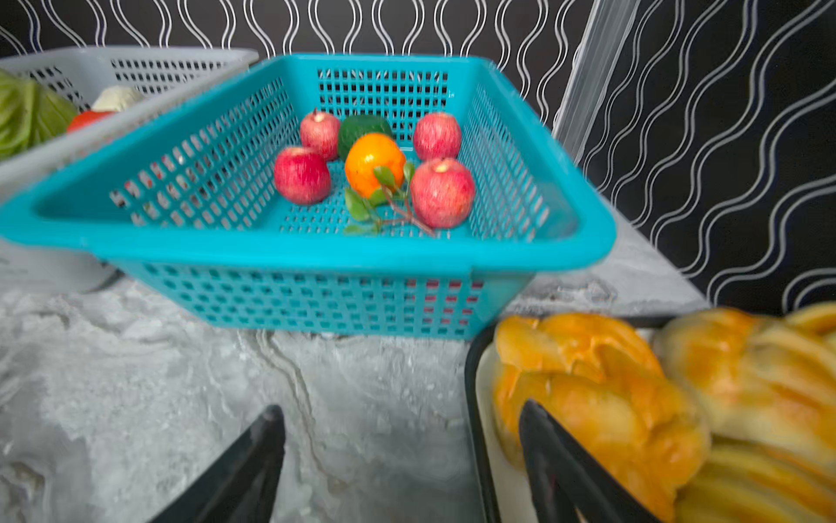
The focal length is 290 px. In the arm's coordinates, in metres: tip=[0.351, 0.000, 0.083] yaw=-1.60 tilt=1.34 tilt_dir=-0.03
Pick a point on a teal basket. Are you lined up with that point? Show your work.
Teal basket: at (172, 204)
Where the gripper would land if lowered vertically: (398, 490)
Error right in the picture ≈ -0.150 m
Error up in the picture ≈ 0.131 m
Picture right, in the arm's axes = (cos(yaw), sin(yaw)) = (cos(-1.60), sin(-1.60)) = (-0.029, -1.000)
Picture up, in the arm's axes = (-sin(yaw), cos(yaw)) = (1.000, -0.029)
Move = error right × picture right + error up × picture up = -0.150 × (-0.029, -1.000) + 0.131 × (1.000, -0.029) = (0.135, 0.146) m
New position = tip + move = (0.351, 0.000) + (0.135, 0.146) = (0.486, 0.146) m
Distance to move = √(0.135² + 0.146²) = 0.199 m
Lined up (within 0.02 m)? 0.199 ≥ 0.02, so no
